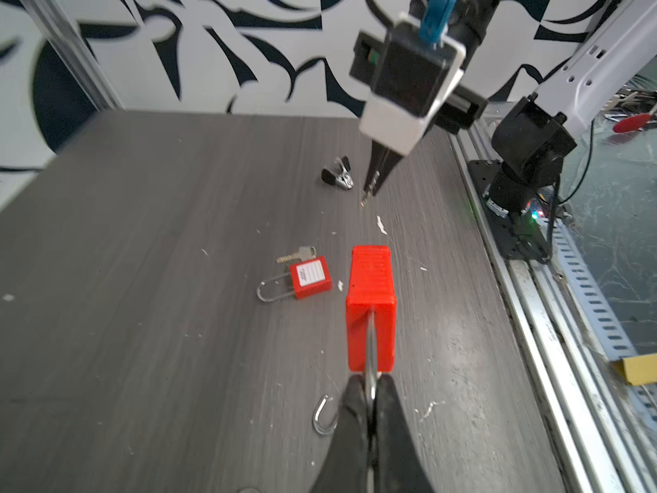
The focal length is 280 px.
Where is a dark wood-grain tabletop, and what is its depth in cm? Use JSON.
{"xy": [135, 299], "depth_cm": 33.1}
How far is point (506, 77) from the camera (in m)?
0.619
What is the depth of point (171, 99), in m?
0.617
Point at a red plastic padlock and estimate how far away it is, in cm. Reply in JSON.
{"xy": [372, 307], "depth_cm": 10.7}
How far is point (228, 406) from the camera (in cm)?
27.2
